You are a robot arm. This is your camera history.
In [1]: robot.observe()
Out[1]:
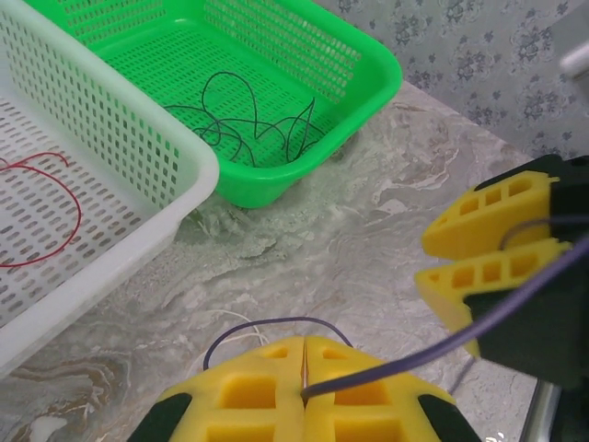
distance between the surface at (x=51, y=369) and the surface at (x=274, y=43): 16.8 inches
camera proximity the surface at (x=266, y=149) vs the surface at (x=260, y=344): the surface at (x=260, y=344)
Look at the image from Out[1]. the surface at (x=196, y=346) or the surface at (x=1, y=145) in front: the surface at (x=196, y=346)
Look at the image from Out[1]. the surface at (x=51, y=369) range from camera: 10.4 inches
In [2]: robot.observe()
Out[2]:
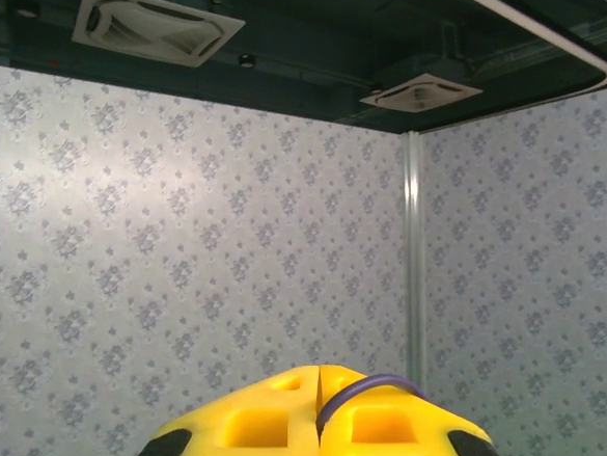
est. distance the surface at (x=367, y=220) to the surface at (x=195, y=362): 20.0 inches
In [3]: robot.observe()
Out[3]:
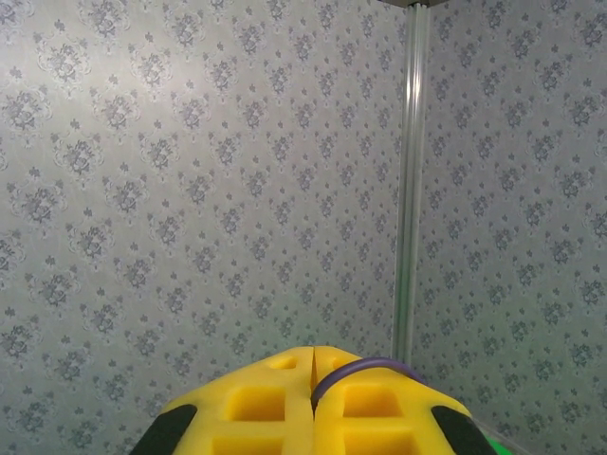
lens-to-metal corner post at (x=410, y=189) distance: 37.4 inches
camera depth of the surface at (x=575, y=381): 28.4 inches
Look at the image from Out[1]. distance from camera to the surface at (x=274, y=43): 18.5 inches
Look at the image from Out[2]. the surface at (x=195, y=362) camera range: 28.9 inches
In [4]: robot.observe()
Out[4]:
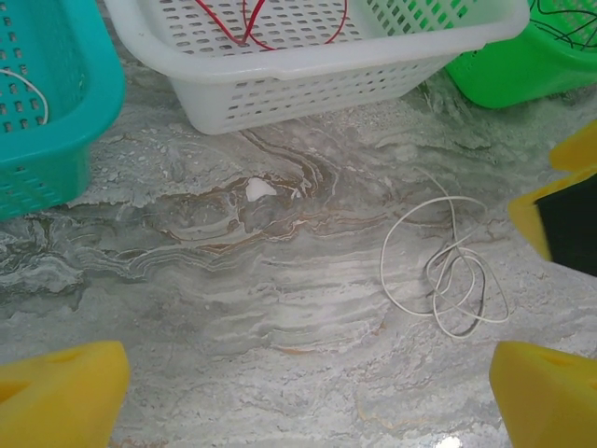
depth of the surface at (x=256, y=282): 9.3 inches
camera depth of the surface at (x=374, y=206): 11.0 inches
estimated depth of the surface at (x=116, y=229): 8.9 inches
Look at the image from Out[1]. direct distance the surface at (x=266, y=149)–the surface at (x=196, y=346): 8.8 inches
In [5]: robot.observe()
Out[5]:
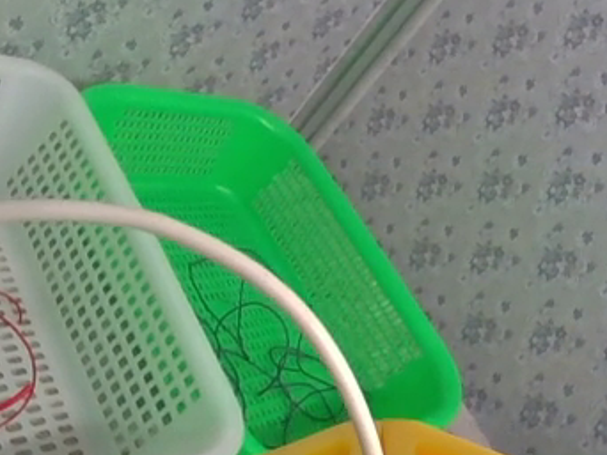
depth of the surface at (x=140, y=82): 29.8 inches
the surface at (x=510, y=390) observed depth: 31.6 inches
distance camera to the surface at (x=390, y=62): 35.1 inches
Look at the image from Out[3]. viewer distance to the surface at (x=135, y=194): 23.4 inches
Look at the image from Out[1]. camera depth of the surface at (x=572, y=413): 12.2 inches
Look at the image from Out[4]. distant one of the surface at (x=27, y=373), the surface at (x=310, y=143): the surface at (x=310, y=143)
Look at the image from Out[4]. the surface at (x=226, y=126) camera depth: 9.9 inches
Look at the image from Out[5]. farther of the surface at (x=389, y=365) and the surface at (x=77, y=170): the surface at (x=389, y=365)
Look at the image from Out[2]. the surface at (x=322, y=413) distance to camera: 2.6 inches
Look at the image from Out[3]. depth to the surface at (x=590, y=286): 26.7 inches
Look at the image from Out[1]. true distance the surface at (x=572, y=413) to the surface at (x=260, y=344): 10.9 inches
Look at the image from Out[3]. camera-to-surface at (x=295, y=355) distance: 3.3 inches
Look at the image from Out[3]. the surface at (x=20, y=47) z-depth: 18.9 inches
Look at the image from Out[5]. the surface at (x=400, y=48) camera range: 34.6 inches
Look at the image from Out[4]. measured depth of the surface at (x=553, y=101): 15.3 inches
